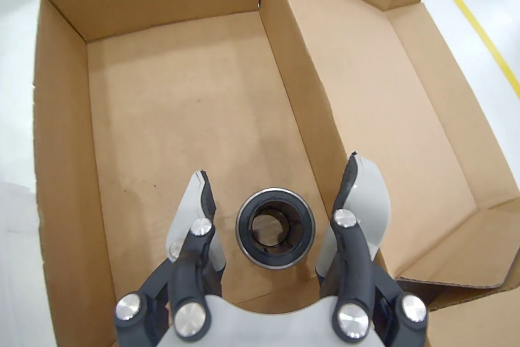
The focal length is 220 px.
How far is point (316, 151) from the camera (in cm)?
20.2
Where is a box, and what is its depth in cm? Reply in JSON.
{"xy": [251, 68], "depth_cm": 24.0}
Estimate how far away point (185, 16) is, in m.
0.239
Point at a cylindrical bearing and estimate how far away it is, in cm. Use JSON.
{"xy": [275, 223], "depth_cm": 20.4}
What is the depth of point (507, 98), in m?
1.134
